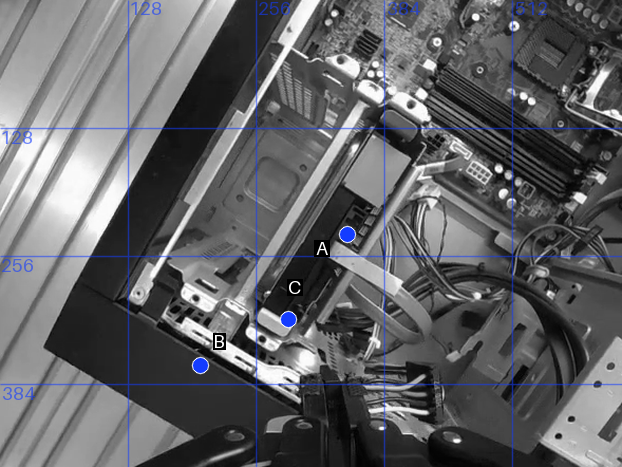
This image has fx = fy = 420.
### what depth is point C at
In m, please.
Roughly 0.194 metres.

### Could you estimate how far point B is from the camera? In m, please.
Looks like 0.177 metres.

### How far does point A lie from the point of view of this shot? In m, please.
Looks like 0.193 metres.

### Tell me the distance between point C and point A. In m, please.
They're about 0.048 metres apart.

